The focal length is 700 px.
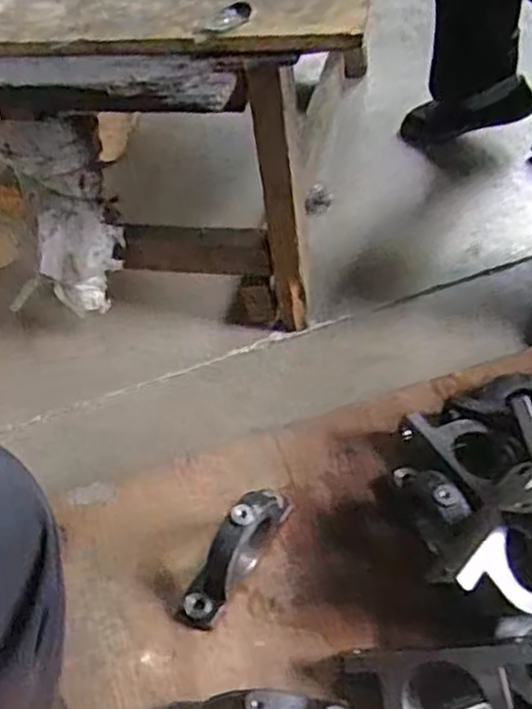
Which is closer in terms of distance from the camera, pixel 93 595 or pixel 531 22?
pixel 93 595

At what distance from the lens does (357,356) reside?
102.6cm

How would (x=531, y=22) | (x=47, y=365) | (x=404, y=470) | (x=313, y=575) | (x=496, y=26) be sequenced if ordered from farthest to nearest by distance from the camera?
(x=531, y=22), (x=496, y=26), (x=47, y=365), (x=404, y=470), (x=313, y=575)

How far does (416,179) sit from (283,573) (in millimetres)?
846

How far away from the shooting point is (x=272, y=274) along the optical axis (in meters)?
1.006

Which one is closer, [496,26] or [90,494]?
[90,494]

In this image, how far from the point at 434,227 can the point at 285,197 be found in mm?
396

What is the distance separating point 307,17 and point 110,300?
0.517m

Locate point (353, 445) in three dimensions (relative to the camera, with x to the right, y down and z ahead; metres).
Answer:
(0.090, 0.099, 0.760)

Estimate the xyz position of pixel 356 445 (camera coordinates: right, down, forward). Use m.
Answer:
(0.093, 0.099, 0.759)

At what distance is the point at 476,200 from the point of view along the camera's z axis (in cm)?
124.7

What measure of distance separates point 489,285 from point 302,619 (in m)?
0.659

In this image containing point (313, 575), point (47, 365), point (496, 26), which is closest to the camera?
point (313, 575)

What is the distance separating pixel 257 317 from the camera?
104.0 cm

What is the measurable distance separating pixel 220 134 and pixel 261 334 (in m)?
0.493

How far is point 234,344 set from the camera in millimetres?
1031

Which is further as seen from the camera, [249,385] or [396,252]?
[396,252]

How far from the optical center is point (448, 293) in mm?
1099

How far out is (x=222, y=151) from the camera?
1370 mm

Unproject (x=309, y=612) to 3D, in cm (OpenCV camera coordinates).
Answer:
(3.8, 23.9, 63.8)

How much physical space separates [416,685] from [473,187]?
3.068ft

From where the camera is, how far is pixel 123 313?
1.018m

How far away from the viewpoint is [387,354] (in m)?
1.029
